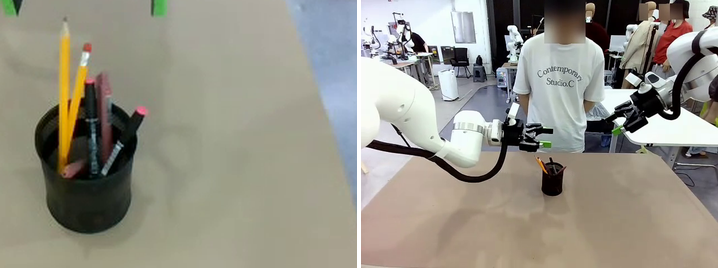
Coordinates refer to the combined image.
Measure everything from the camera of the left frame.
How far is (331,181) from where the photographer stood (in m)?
0.515

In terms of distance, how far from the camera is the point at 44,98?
528 mm

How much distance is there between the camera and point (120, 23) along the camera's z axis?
2.010 ft

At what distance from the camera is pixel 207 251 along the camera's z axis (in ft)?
1.472

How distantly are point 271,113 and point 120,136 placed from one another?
0.702ft

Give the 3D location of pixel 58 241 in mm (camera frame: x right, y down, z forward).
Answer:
(-109, 99, 433)

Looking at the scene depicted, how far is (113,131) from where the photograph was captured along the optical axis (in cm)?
42.0

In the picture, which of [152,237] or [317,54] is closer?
[152,237]

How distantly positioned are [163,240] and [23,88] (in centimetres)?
23.6

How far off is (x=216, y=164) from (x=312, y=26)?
1.860 metres

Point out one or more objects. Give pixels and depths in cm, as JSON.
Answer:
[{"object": "holder", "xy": [89, 182], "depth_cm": 37.3}, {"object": "pens", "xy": [92, 128], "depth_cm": 40.6}]

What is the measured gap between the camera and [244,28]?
638mm

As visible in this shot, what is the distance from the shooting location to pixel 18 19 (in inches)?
23.49

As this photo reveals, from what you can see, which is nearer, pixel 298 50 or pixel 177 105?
pixel 177 105

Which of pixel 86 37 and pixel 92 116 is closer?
pixel 92 116

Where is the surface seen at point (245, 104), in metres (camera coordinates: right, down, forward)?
(0.078, -0.034, 0.560)

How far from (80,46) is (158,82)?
109 millimetres

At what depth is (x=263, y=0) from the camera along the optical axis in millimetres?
681
